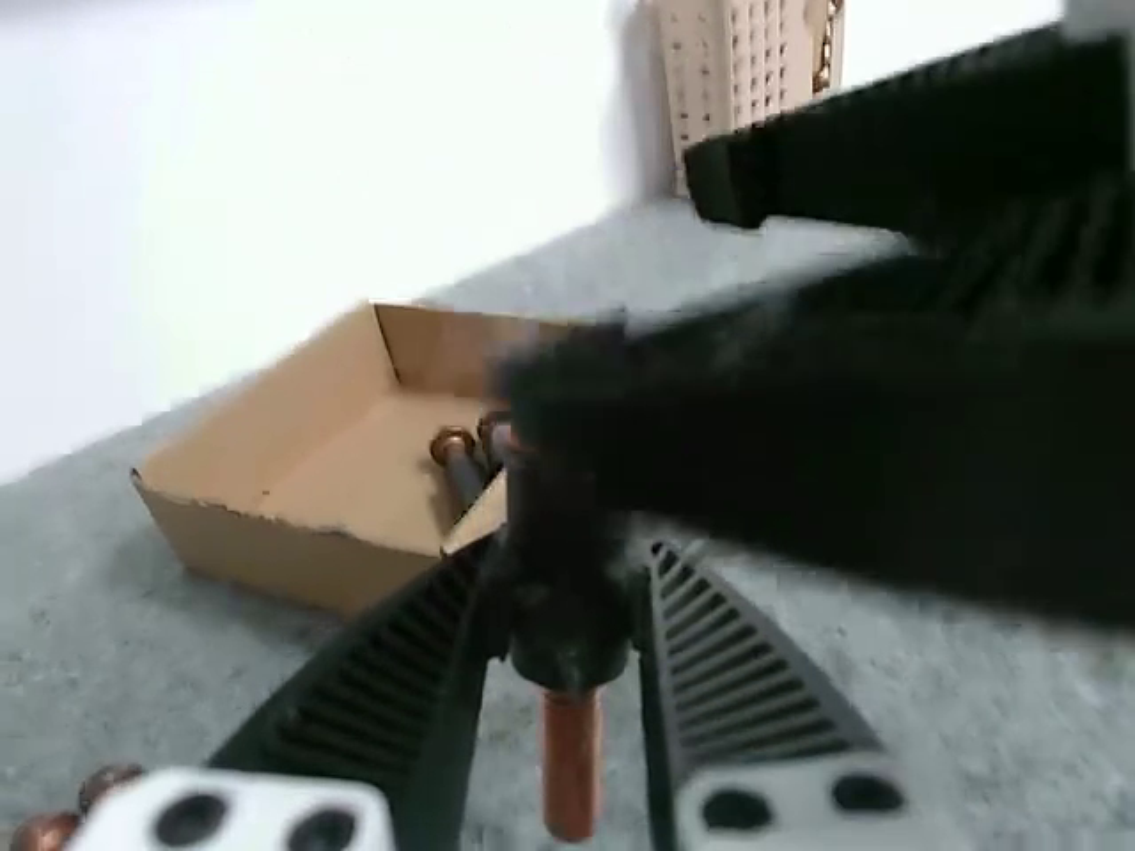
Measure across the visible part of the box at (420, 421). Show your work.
Actual size ≈ 18.6 cm
Edge pixels: (203, 575), (556, 325)
Size in the image = √((556 - 203)² + (575 - 325)²) = 433 px
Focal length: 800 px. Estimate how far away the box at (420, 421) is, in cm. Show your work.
Depth = focal length · actual size / size in the image = 800 · 18.6 / 433 = 34.4 cm
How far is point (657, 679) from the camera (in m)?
0.094
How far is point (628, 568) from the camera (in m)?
0.117
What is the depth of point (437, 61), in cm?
48.4
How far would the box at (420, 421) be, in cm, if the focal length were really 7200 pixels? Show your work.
Depth = focal length · actual size / size in the image = 7200 · 18.6 / 433 = 309.3 cm
